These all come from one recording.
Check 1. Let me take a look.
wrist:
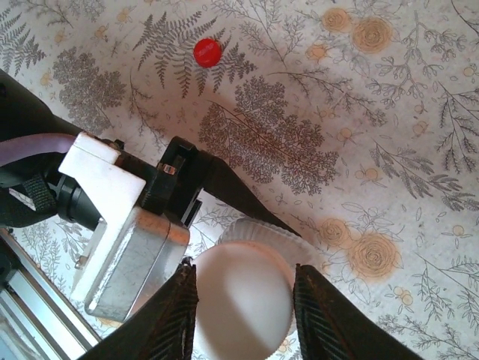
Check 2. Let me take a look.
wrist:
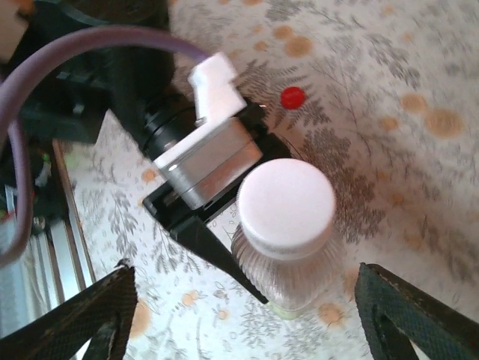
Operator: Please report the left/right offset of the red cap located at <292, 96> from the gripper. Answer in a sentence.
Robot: To be in line with the red cap located at <292, 96>, the fingertips should slide 63 mm right.
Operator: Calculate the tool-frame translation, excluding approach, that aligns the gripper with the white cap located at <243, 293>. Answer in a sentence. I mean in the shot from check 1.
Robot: The planar move that aligns the end effector with the white cap located at <243, 293> is 1 mm left and 8 mm down.
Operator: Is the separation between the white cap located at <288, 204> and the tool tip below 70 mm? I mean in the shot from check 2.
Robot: yes
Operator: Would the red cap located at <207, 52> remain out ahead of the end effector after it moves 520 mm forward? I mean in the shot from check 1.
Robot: no
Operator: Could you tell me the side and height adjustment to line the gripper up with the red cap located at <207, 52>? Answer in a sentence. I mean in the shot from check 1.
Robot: For the TCP to aim directly at the red cap located at <207, 52>, the required in-plane correction is 39 mm left and 56 mm up.
